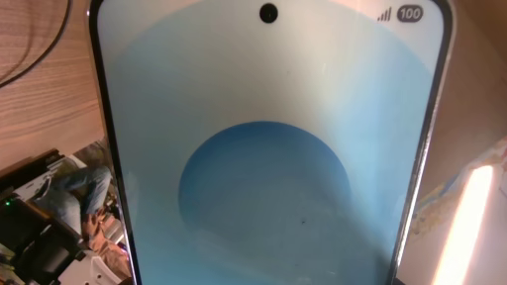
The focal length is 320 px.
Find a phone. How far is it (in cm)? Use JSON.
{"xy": [268, 94], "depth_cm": 6.7}
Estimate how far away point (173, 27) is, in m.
0.062
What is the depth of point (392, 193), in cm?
7.6
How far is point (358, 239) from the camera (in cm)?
8.1
